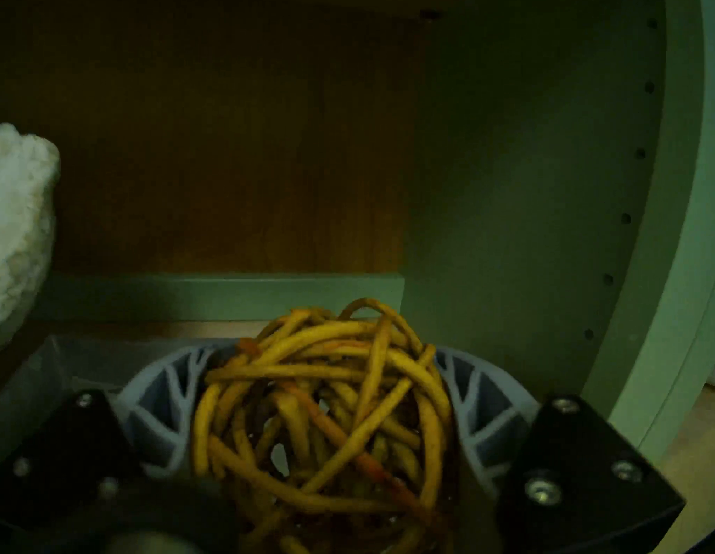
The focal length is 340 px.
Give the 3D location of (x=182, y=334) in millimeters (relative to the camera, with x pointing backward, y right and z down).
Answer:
(-353, -189, 64)

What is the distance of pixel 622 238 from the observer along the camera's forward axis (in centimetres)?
16.1

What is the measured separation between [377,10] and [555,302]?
31.3 centimetres

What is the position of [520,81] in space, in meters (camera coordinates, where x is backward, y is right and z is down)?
(-0.218, 0.114, -0.133)

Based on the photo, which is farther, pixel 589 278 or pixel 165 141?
pixel 165 141

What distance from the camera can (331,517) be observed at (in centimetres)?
7.6

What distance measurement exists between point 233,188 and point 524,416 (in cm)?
33.7

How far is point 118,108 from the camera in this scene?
0.28 meters

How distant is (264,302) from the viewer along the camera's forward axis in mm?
384

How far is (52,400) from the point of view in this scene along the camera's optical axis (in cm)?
22.0

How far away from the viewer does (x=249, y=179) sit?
0.34 meters

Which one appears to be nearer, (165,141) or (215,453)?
(215,453)

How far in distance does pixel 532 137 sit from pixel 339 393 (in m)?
0.21

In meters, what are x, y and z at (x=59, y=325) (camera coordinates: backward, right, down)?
(-0.322, -0.328, 0.059)

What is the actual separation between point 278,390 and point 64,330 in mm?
377

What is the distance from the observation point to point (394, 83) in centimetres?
34.2

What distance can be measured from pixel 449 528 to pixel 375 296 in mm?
344

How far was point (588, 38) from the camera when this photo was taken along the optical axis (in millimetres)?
159

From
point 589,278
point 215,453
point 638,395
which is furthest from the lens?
point 589,278

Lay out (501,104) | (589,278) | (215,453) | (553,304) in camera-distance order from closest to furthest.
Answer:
(215,453)
(589,278)
(553,304)
(501,104)

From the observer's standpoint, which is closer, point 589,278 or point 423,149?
point 589,278

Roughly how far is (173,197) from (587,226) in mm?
356

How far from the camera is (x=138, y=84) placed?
278mm
